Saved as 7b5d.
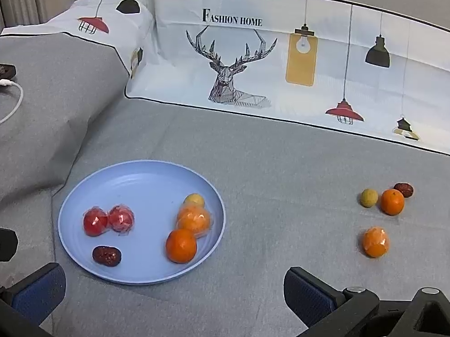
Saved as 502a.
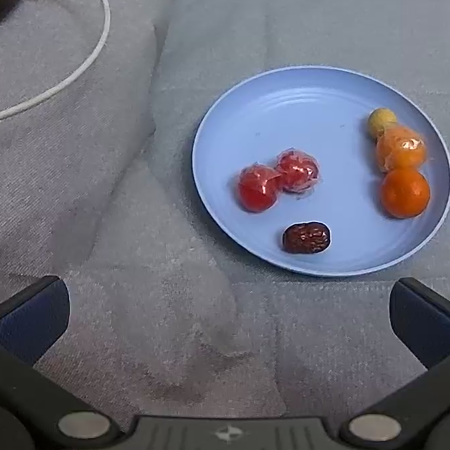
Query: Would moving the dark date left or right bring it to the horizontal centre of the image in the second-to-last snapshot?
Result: right
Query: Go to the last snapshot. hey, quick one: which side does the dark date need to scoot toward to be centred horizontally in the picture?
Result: left
